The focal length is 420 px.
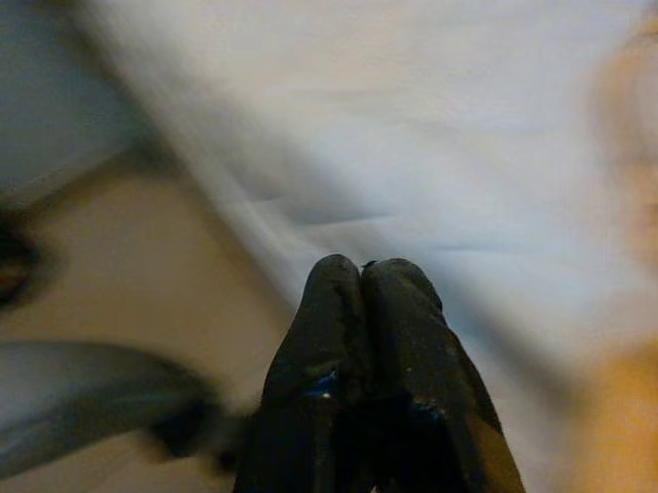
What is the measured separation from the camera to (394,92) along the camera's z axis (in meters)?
0.268

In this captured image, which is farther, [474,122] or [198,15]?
[198,15]

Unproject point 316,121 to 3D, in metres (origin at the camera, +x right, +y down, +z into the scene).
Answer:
(-0.008, -0.078, 0.265)

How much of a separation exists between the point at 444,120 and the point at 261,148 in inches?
4.84

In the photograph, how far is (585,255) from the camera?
0.172m

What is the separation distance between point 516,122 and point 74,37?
3.299 ft

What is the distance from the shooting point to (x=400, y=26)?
0.307 m

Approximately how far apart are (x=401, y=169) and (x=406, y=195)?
1.8 cm

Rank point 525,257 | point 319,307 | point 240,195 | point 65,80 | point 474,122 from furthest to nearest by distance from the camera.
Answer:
point 65,80
point 240,195
point 474,122
point 525,257
point 319,307

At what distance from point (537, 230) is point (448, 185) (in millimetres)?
47

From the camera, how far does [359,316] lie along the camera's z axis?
73 mm

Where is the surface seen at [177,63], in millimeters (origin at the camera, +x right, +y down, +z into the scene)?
(-139, -167, 381)

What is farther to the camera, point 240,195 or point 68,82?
point 68,82

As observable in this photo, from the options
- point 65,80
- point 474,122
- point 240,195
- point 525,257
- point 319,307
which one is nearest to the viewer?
point 319,307

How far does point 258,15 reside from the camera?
0.352m

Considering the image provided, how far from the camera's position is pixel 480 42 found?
280mm

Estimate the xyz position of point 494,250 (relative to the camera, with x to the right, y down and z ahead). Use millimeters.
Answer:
(73, 3, 182)

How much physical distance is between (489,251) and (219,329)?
741 millimetres

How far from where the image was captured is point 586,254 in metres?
0.172

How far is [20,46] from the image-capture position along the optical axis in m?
0.862

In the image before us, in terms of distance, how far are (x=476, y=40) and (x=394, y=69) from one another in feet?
0.196

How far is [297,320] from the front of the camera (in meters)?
0.073

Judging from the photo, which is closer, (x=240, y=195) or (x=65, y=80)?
(x=240, y=195)
